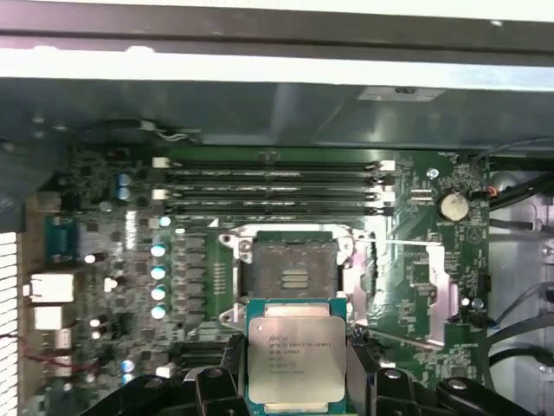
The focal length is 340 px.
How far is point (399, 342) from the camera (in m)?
0.247
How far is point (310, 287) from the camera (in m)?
0.239
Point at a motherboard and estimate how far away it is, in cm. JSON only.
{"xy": [168, 234], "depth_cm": 23.5}
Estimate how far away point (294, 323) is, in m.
0.149
